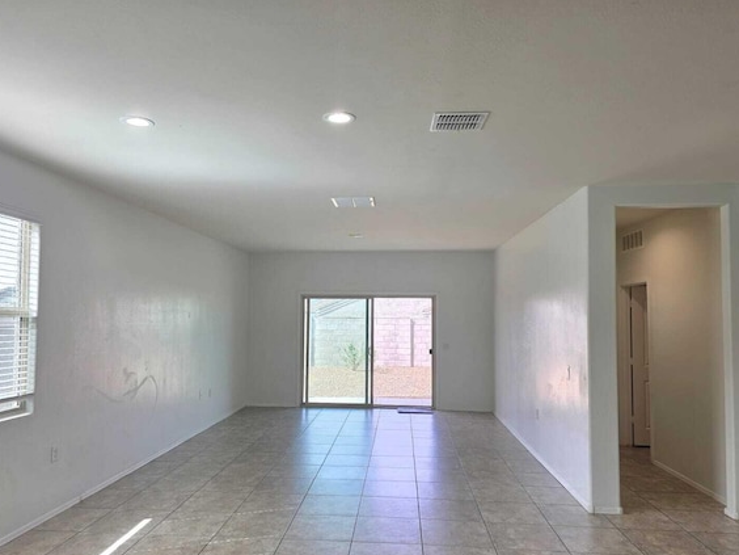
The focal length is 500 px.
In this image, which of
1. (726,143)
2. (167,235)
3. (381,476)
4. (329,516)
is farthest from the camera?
(167,235)

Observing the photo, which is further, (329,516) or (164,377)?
(164,377)

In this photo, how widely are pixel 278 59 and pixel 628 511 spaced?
13.4ft

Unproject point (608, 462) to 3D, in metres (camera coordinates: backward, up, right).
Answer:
(-3.93, -1.44, 1.86)

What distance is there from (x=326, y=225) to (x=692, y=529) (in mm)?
4371

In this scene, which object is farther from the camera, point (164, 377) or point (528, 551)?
point (164, 377)

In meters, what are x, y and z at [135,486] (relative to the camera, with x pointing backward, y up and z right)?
(-4.31, -1.82, -2.04)

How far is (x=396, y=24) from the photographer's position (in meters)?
1.82

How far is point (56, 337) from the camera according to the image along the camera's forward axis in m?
3.70

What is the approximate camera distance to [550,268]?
5.10 m

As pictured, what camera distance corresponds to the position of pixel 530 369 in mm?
5894

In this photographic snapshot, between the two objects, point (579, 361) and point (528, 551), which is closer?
point (528, 551)

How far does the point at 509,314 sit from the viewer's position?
23.3ft

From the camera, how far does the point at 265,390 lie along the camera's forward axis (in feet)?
28.0

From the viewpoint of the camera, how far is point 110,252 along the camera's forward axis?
4.42m

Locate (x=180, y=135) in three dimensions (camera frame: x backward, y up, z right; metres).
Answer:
(-2.94, 0.82, -1.10)

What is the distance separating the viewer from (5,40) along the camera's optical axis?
1.91 meters

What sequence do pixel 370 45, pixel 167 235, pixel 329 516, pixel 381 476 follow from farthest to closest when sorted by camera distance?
pixel 167 235 > pixel 381 476 > pixel 329 516 > pixel 370 45

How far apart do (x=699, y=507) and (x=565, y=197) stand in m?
2.74

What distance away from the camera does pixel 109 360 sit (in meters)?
4.40

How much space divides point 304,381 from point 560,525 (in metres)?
5.56

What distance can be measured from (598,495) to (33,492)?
415 cm

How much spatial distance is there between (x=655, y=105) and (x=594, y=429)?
99.3 inches
